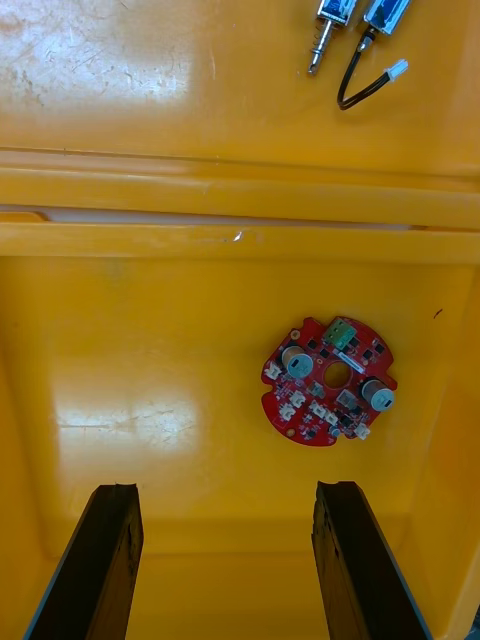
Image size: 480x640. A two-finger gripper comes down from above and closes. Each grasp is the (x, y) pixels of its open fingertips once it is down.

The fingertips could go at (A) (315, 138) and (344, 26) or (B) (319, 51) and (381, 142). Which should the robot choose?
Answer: B

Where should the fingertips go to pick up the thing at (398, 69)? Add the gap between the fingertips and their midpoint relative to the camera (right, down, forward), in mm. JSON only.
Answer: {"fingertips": [[343, 66], [375, 113]], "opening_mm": 27, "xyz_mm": [64, -108, 191]}

